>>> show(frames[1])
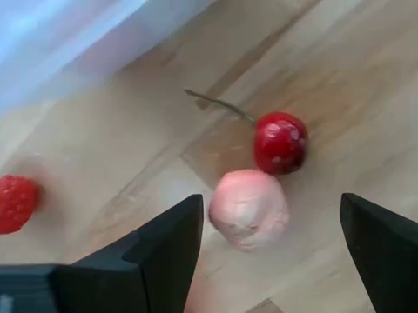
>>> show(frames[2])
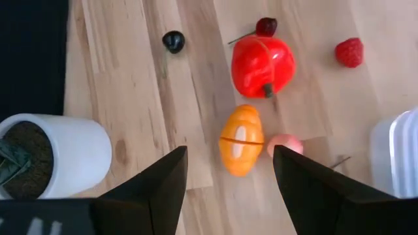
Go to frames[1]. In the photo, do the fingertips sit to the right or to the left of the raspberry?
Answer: right
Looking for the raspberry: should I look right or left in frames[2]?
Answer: right
